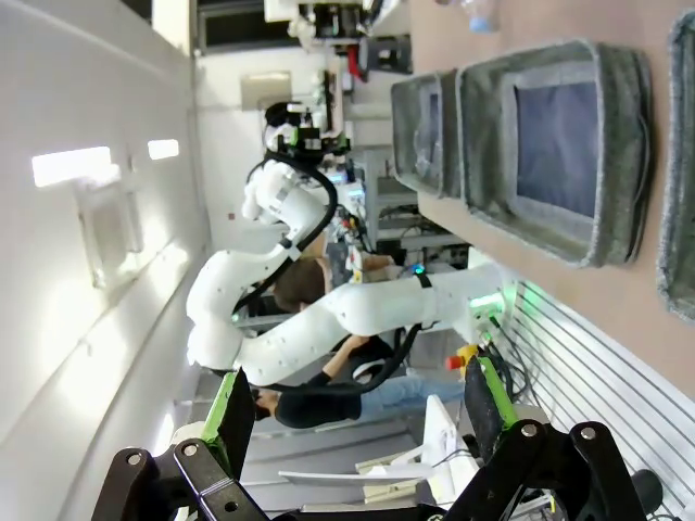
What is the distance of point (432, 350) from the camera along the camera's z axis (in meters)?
3.311

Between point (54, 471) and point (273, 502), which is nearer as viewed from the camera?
point (54, 471)

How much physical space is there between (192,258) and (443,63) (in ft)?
15.510

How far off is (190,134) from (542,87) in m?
5.635

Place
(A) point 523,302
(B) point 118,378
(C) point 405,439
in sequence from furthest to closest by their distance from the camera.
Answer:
(C) point 405,439 → (B) point 118,378 → (A) point 523,302

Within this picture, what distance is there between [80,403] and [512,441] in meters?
2.546

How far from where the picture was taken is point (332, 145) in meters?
0.825

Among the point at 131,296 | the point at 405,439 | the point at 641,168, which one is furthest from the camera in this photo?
the point at 405,439

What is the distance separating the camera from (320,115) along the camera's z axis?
2.422 m

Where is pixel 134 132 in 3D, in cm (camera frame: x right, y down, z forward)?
(-204.8, -131.8, 332.1)

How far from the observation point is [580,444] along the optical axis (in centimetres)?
8.1

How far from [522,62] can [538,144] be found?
4.58 inches

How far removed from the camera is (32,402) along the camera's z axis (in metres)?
1.462

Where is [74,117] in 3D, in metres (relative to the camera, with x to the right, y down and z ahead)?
(-1.934, -1.079, 2.219)

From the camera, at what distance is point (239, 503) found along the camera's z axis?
7.9 cm

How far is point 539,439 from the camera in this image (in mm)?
88

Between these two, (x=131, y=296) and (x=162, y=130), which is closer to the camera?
(x=131, y=296)

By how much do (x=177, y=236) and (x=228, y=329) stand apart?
12.910 ft

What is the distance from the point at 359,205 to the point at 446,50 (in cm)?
165.9

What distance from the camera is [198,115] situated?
17.468ft

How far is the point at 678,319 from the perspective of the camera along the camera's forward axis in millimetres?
276

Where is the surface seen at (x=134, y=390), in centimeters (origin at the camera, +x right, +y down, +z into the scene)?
(-164.2, 94.1, 269.0)

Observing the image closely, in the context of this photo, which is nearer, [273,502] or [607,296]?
[607,296]
